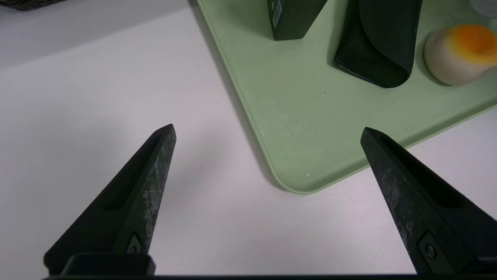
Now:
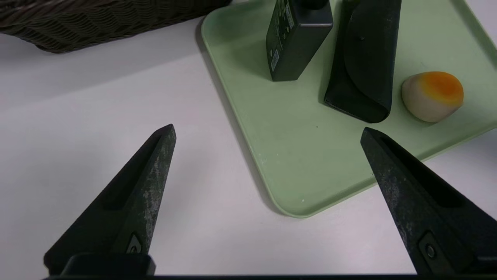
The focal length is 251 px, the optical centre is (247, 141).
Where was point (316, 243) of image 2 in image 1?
[320, 220]
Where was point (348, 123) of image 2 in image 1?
[359, 89]
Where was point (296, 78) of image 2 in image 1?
[301, 37]
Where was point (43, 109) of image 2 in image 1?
[14, 77]
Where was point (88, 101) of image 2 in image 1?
[65, 68]
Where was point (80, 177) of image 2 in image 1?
[63, 154]
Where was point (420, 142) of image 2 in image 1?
[442, 108]
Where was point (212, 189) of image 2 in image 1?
[208, 164]
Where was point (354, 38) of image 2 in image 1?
out of view
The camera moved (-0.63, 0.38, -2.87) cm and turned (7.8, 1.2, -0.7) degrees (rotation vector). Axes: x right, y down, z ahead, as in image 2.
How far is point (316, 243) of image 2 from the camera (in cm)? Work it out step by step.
In image 1: (320, 220)
Lens distortion: small
Without the rotation = (320, 220) rotated by (-7.8, -1.2, 0.7) degrees = (317, 260)
Parallax in y = 260 - 243 = 17 px
Pixels from centre = 260 - 141 = 119 px
Depth = (focal length * move down - pixels from centre * move ahead) / parallax = (251 * 0.38 - 119 * (-2.87)) / 17 = (95.38 - (-341.53)) / 17 = 436.91 / 17 = 25.7 cm
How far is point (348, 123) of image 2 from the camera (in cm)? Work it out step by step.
In image 1: (359, 89)
Lens distortion: small
Without the rotation = (359, 89) rotated by (-7.8, -1.2, 0.7) degrees = (351, 125)
Parallax in x = 351 - 348 = 3 px, too small to triangulate
Depth ≈ 30.2 cm
